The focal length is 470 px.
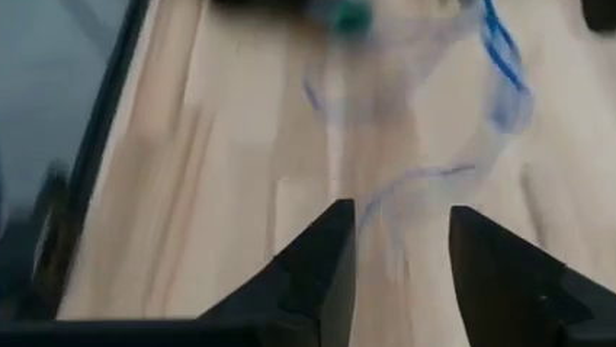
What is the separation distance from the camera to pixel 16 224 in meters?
0.310

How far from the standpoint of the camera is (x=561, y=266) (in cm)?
7.3

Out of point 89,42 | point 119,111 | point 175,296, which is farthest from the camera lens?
point 89,42

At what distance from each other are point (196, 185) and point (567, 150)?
0.351 metres

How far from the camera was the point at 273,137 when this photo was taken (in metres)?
0.422

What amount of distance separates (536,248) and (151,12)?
19.20 inches

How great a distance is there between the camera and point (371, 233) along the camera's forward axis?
38.1 cm

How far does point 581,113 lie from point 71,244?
1.574 ft

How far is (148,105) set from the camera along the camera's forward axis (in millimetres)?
430

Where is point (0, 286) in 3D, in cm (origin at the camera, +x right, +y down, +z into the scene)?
(-17.7, 6.5, 29.8)

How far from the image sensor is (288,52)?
18.75 inches

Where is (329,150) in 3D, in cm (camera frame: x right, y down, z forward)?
(2.0, -2.1, 42.0)

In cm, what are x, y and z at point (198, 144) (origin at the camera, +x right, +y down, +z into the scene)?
(-9.2, -2.5, 41.2)

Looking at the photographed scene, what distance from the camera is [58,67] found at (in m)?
1.397

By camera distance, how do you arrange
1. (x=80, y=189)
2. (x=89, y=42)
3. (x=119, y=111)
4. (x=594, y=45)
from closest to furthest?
(x=80, y=189) < (x=119, y=111) < (x=594, y=45) < (x=89, y=42)

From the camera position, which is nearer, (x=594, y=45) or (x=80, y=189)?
(x=80, y=189)

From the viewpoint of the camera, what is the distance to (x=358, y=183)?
40.5cm

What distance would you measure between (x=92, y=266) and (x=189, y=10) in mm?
275

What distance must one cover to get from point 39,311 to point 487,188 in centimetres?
35.2

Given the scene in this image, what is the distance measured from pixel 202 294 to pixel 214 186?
0.285 feet

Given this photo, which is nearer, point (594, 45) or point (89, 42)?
point (594, 45)

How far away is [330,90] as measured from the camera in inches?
17.90

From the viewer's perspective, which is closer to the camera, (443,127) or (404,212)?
(404,212)
